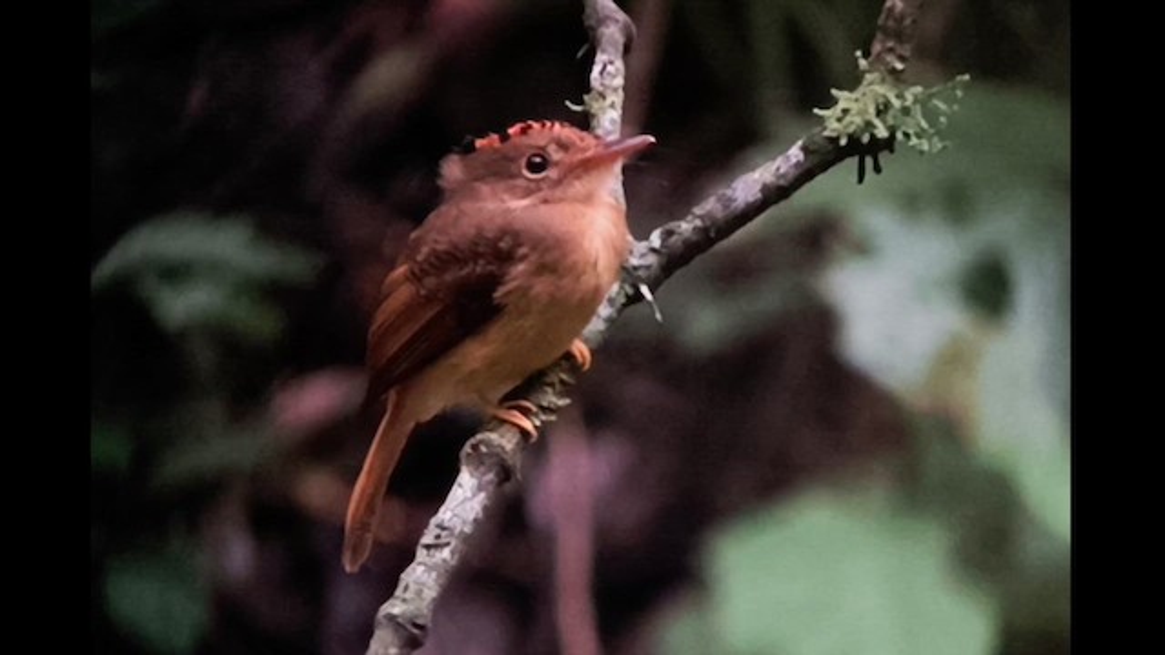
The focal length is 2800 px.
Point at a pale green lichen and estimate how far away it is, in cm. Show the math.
Position in the image: (892, 110)
Edge pixels: (814, 111), (956, 108)
Size in pixels = sqrt((956 - 814)**2 + (111 - 108)**2) = 142 px
True size ~ 3.9 cm
Distance from the camera = focal length * true size / size in pixels = 2800 * 3.9 / 142 = 76.9 cm
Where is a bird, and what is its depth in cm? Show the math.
Position in the image: (492, 288)
Edge pixels: (343, 564), (587, 131)
Size in pixels = sqrt((587 - 343)**2 + (564 - 131)**2) = 497 px
True size ~ 13.6 cm
Distance from the camera = focal length * true size / size in pixels = 2800 * 13.6 / 497 = 76.6 cm
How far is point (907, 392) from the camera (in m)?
0.749
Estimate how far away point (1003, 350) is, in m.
0.749
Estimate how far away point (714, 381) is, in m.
0.769
